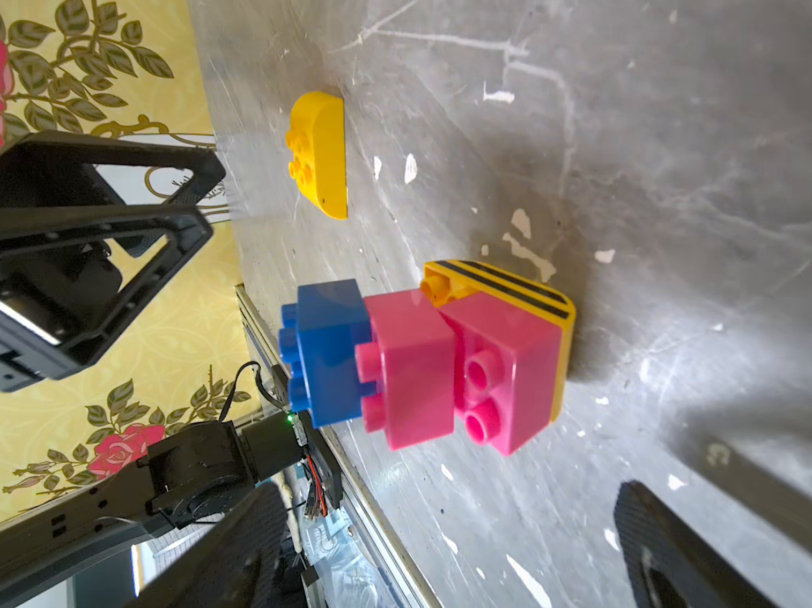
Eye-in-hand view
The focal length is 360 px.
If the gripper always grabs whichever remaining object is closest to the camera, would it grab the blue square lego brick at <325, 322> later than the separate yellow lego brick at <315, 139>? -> no
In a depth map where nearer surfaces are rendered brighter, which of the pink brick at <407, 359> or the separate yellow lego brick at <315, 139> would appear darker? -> the separate yellow lego brick
